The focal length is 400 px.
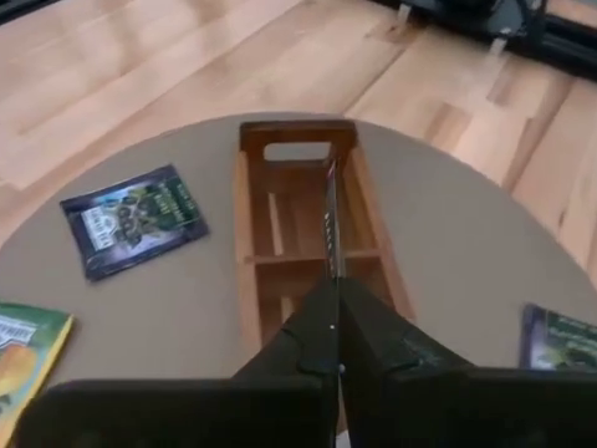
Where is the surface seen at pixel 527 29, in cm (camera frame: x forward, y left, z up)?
(41.6, -23.8, 20.2)

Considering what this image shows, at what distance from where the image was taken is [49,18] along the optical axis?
401 millimetres

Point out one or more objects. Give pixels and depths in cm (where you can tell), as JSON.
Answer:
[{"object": "wooden tray", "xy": [306, 218], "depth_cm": 26.1}, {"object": "dark tea packet", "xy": [332, 230]}]

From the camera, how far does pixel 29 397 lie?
190 millimetres

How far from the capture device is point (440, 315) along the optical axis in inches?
9.34

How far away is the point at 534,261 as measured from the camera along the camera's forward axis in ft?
0.875

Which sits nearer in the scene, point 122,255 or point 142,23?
point 122,255

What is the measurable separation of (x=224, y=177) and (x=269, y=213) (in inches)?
2.05

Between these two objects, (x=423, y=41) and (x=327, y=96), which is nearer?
(x=327, y=96)

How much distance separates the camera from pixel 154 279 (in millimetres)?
237

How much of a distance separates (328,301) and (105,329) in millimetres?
176

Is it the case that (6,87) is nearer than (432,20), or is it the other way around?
(6,87)

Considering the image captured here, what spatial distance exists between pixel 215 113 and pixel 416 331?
11.58 inches

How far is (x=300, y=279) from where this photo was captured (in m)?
0.207

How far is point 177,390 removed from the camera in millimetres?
34

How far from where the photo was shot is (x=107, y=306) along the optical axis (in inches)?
8.83

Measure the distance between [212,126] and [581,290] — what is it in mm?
283

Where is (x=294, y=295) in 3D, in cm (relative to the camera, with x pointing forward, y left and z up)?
(22.0, 0.2, -3.9)
